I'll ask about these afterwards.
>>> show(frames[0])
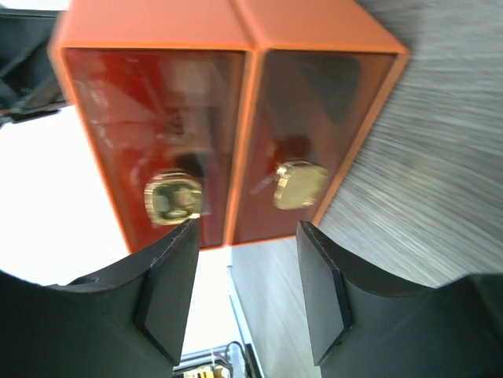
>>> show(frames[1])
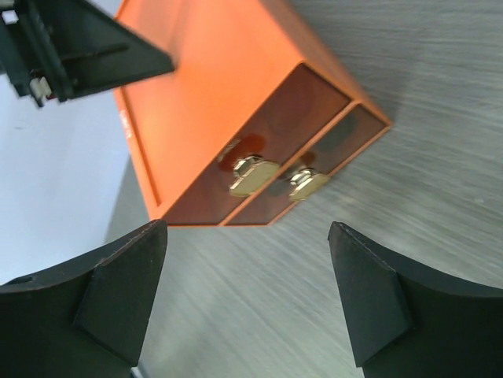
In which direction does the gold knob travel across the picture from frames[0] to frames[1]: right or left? right
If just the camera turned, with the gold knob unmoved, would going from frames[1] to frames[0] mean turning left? no
